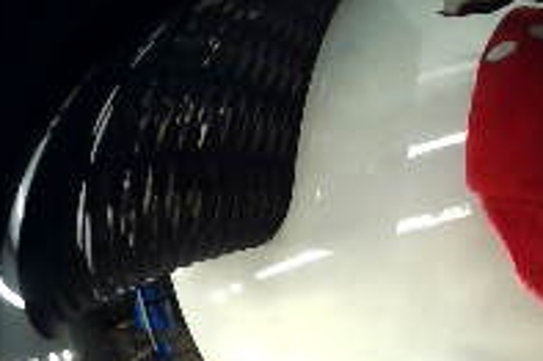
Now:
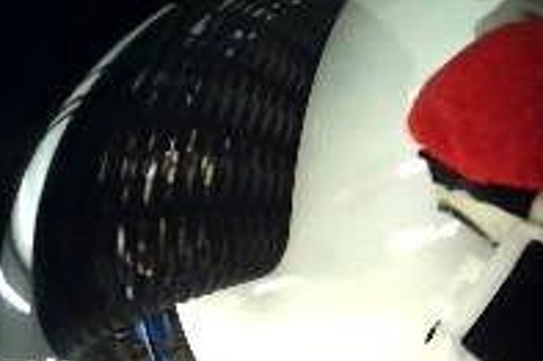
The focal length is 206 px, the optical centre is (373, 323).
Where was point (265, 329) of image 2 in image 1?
[264, 304]
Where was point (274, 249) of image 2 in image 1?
[273, 214]
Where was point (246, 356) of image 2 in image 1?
[245, 336]
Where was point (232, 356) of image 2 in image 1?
[231, 337]
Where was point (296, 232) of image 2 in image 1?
[298, 194]
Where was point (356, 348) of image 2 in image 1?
[366, 321]
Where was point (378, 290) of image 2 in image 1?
[393, 252]
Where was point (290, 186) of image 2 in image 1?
[294, 144]
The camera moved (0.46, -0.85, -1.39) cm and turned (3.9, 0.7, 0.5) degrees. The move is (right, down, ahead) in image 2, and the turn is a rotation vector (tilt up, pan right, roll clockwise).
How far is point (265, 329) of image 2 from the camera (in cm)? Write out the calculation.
Match in image 1: (264, 304)
Lens distortion: too large to triangulate
Depth by eye ≈ 16.0 cm
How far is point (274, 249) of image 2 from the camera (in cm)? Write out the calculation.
Match in image 1: (273, 214)
Lens distortion: too large to triangulate
Depth by eye ≈ 11.7 cm
